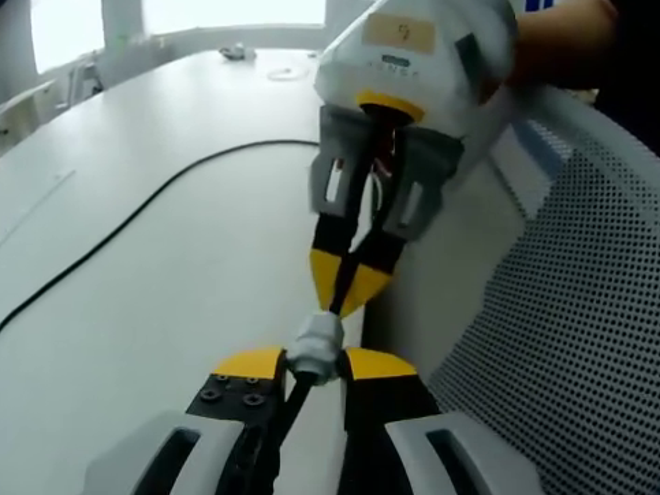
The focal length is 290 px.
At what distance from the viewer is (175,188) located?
37.8 centimetres

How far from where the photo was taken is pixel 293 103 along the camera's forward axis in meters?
0.679

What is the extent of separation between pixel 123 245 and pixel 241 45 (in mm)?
1364

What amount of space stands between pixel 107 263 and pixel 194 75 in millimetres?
1024

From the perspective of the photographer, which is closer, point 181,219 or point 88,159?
point 181,219

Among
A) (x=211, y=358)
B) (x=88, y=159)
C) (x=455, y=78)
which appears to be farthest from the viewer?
(x=88, y=159)

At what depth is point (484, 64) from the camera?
0.081 metres

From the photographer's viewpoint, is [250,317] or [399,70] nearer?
[399,70]

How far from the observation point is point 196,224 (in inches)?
12.86

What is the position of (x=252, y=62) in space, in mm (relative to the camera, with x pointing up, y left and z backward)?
(860, 357, -1112)

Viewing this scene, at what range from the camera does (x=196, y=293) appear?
260 mm

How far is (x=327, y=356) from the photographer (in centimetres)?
10.9

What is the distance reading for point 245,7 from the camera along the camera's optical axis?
63.33 inches

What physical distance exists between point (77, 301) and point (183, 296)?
0.444 feet

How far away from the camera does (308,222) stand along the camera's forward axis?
0.349 m

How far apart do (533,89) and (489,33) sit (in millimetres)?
151

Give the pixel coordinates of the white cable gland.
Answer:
(314, 343)

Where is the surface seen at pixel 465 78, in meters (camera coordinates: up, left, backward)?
(0.056, -0.048, -0.079)
